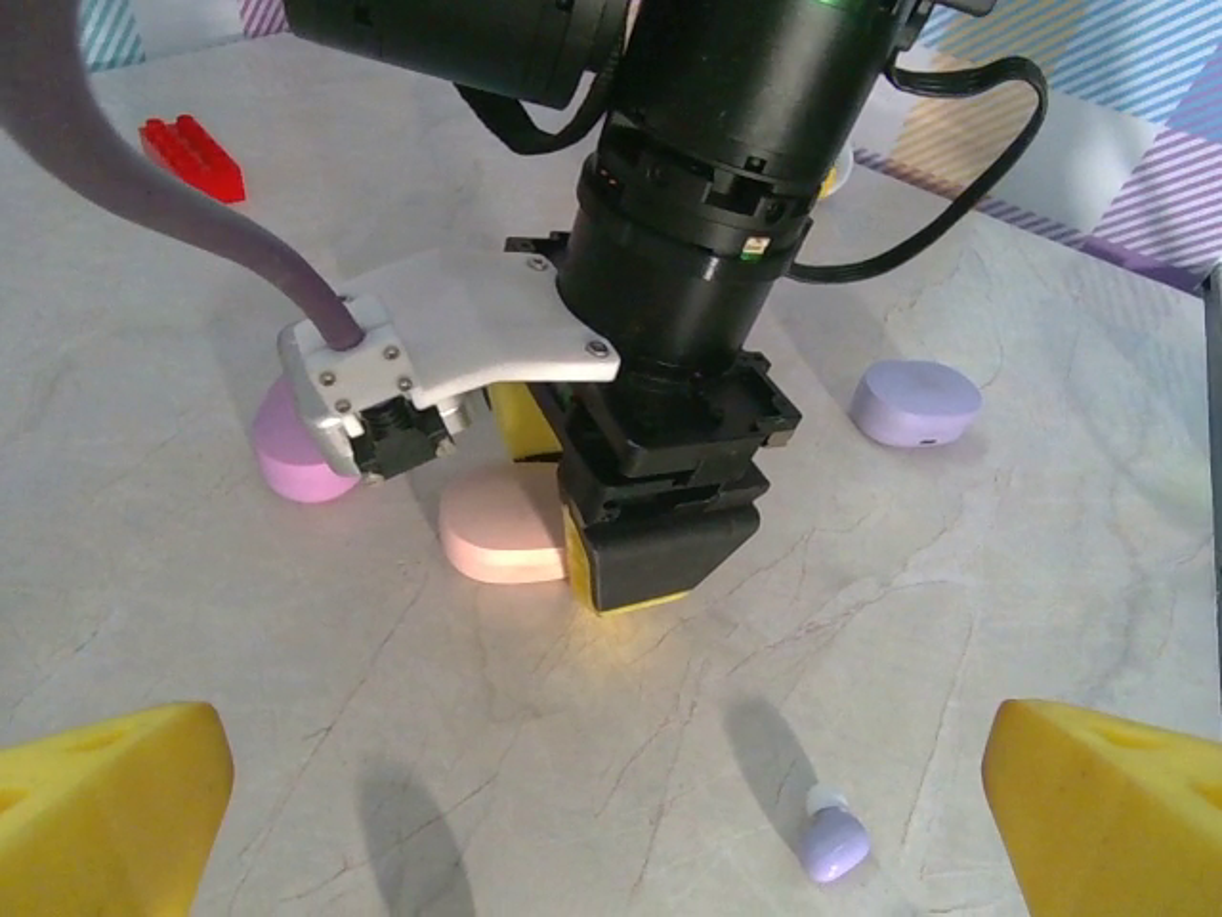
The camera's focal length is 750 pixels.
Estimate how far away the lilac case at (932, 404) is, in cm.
33.5
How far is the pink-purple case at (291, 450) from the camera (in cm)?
27.8
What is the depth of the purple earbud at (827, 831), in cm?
21.9
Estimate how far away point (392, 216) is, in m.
0.428
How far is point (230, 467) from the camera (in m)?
0.283
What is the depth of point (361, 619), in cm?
24.7
